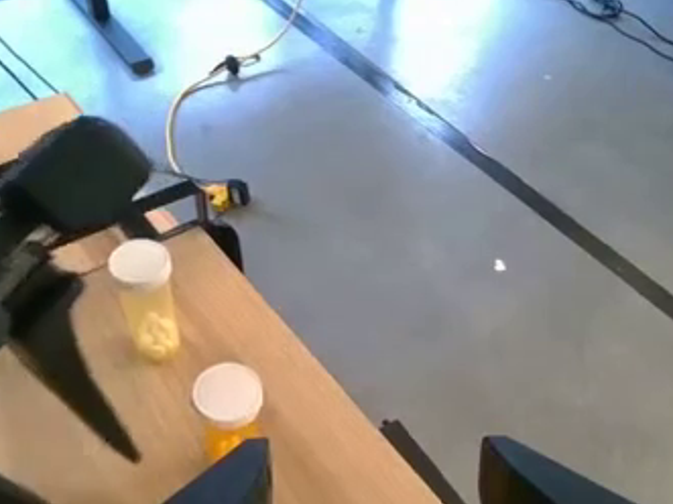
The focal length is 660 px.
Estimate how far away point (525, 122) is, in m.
2.256
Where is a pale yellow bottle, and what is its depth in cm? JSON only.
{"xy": [141, 257], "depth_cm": 29.2}
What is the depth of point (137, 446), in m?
0.307
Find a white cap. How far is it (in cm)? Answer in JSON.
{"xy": [226, 391], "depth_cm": 25.2}
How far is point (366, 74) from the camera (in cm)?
238.8
